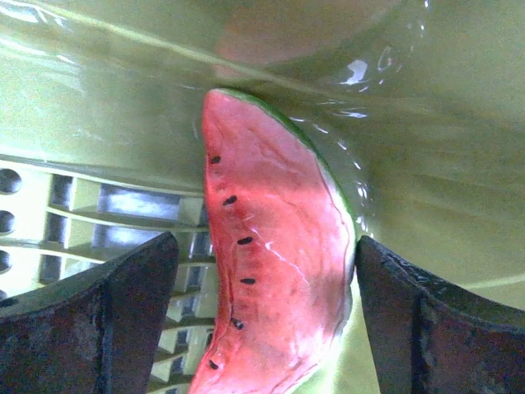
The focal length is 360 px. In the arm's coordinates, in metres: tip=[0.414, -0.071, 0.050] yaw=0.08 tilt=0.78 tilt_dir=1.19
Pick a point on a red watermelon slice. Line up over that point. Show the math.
Red watermelon slice: pixel (280, 218)
Going straight down, the gripper lands at: (263, 241)
Error right in the image ≈ -0.001 m
Error up in the image ≈ 0.015 m
Image right, in the arm's axes = (cos(yaw), sin(yaw)) = (cos(0.08), sin(0.08)) = (0.997, 0.080)
Image up, in the arm's axes = (-sin(yaw), cos(yaw)) = (-0.080, 0.997)
Move = error right × image right + error up × image up = -0.001 × (0.997, 0.080) + 0.015 × (-0.080, 0.997) = (-0.002, 0.015) m
Target = tip + move = (0.414, -0.071) + (-0.002, 0.015) = (0.412, -0.056) m
Distance to move = √((-0.002)² + 0.015²) = 0.015 m
Lined up already (within 0.02 m)? 0.015 < 0.02, so yes
